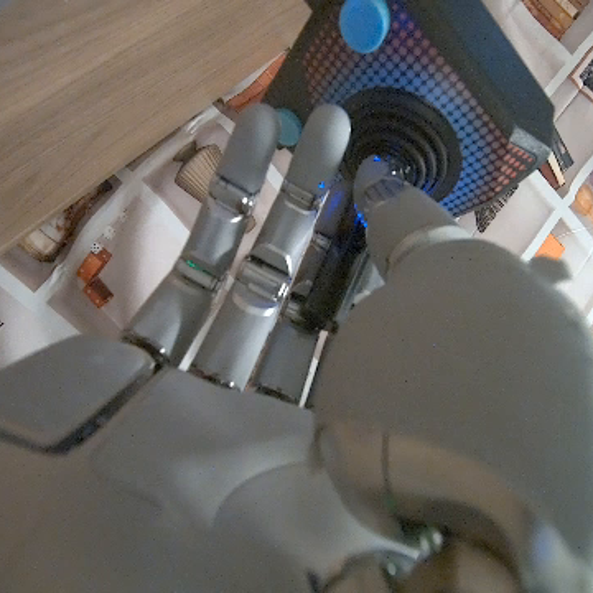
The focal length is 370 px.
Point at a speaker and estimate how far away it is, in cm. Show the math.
Location: (443, 99)
Edge pixels: (304, 29), (540, 159)
Size in pixels = √((540 - 304)² + (159 - 29)²) = 269 px
Actual size ≈ 8.9 cm
Distance from the camera = focal length × actual size / size in pixels = 370 × 8.9 / 269 = 12.2 cm
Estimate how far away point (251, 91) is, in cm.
55.0
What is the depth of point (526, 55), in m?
0.657
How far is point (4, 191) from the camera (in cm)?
36.8
